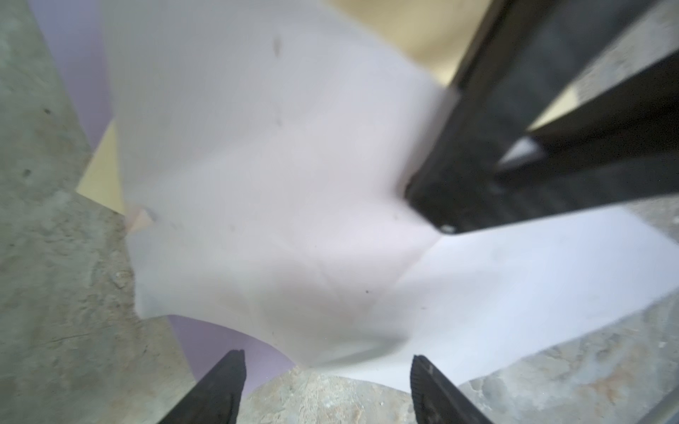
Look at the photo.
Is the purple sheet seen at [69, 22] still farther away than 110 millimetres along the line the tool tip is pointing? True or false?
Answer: false
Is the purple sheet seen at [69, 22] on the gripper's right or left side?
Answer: Should be left.
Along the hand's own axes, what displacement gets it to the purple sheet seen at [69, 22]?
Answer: Go 116 millimetres to the left, 117 millimetres up and 76 millimetres forward.
